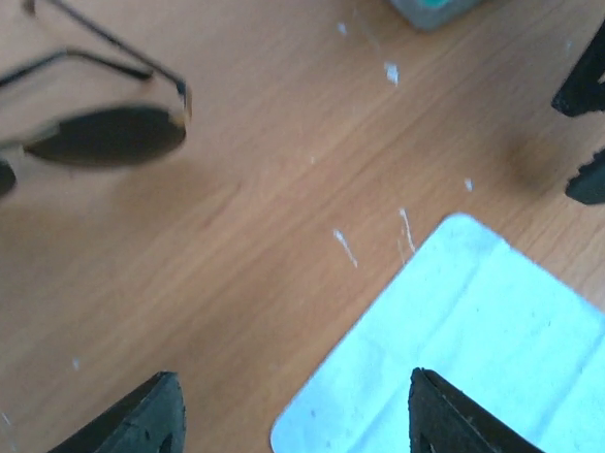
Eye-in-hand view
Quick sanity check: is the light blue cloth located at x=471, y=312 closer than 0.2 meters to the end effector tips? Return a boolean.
True
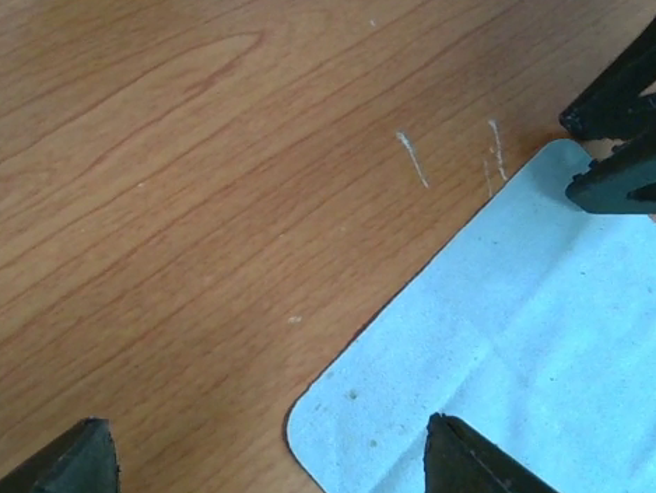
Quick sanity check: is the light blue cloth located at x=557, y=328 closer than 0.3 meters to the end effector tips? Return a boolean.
True
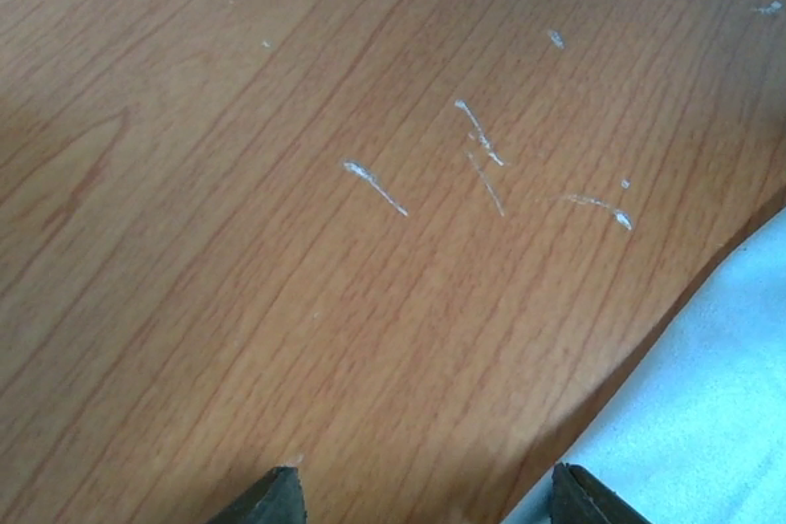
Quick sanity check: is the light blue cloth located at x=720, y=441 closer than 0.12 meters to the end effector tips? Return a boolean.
True
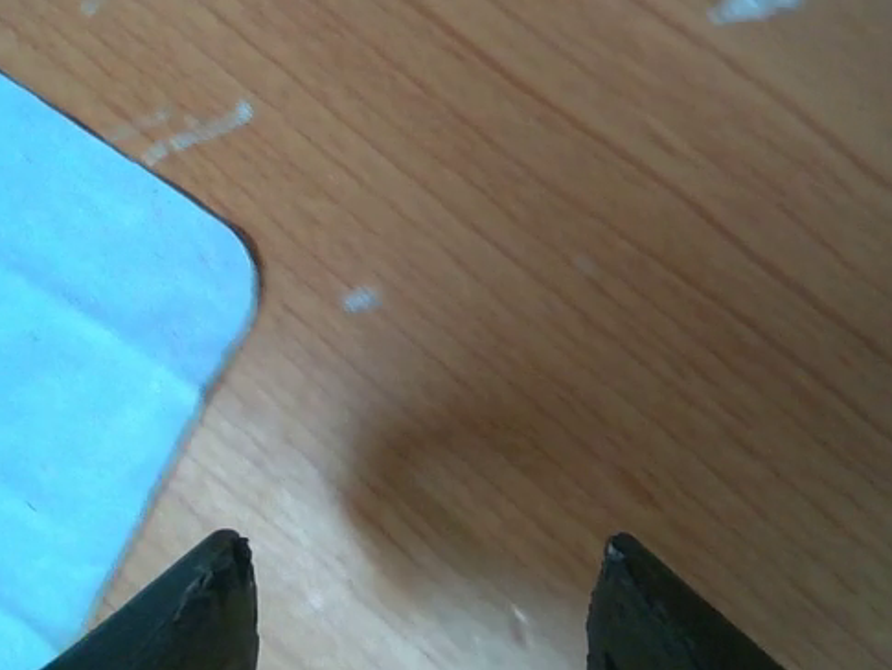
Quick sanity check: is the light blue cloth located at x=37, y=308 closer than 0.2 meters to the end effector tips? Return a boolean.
True
